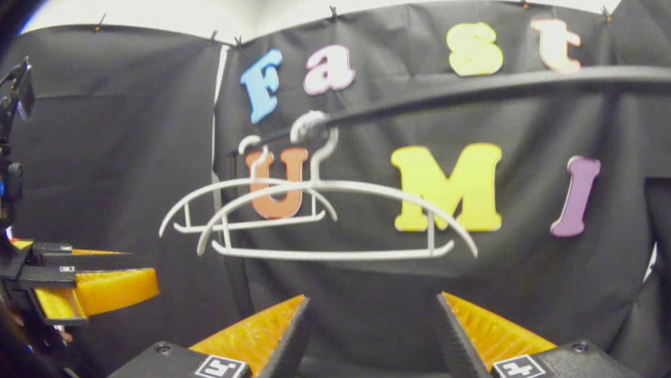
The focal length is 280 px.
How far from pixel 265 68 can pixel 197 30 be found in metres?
0.707

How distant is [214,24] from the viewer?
4.170 feet

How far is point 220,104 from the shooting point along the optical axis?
1.210m

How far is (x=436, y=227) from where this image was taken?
2.549 feet

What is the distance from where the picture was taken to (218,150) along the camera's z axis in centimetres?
119.2

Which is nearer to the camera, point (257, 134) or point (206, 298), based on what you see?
point (206, 298)

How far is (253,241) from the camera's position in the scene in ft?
3.595

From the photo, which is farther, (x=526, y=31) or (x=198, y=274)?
(x=198, y=274)

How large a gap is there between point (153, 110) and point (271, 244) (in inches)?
32.67

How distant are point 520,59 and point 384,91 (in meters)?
0.503

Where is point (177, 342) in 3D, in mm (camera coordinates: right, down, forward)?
(-723, 734, 837)

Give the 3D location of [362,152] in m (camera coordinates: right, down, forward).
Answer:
(0.086, -0.136, 0.883)

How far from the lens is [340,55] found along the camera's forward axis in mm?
938

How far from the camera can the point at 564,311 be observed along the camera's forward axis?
21.77 inches

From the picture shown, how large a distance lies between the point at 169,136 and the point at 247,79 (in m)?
0.468

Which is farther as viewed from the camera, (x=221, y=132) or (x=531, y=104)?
(x=221, y=132)

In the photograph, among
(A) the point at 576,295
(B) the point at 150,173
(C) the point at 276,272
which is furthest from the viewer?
(C) the point at 276,272

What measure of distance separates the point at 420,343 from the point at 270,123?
1135 millimetres

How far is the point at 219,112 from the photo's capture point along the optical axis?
47.58 inches

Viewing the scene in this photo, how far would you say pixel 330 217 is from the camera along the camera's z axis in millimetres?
933

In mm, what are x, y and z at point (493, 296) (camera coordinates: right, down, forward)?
(483, 386, 682)

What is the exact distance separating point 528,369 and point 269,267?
44.14 inches

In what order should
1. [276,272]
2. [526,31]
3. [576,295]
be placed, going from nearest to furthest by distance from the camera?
[576,295], [526,31], [276,272]
